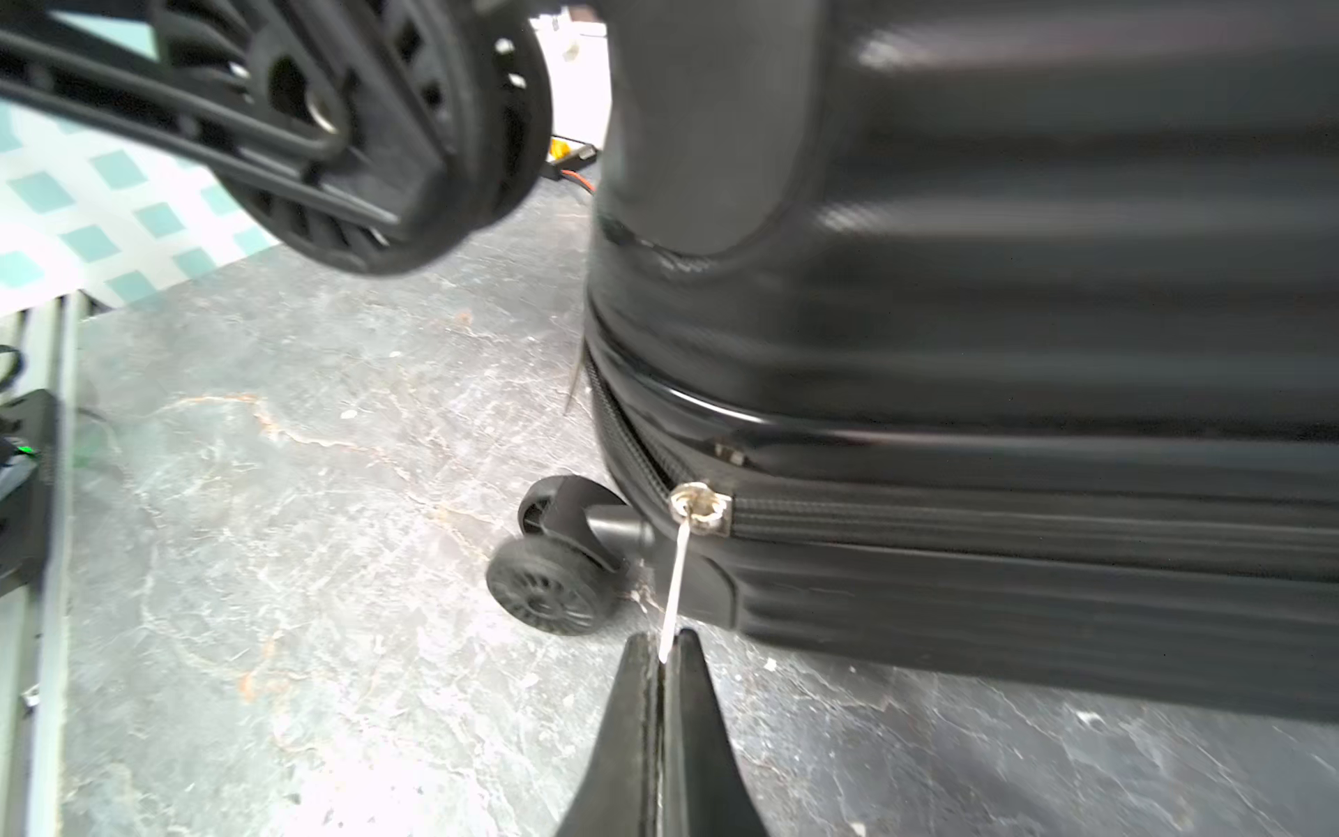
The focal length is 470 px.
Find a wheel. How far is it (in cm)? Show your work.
Position in the image: (546, 582)
Opposite edges: (493, 557), (608, 614)
Size in pixels = √((608 - 493)² + (614 - 557)²) = 128 px
True size ≈ 5.2 cm
Distance from the camera = focal length × true size / size in pixels = 470 × 5.2 / 128 = 19.1 cm
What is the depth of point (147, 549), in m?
0.270
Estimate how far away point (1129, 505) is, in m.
0.082
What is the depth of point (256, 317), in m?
0.434
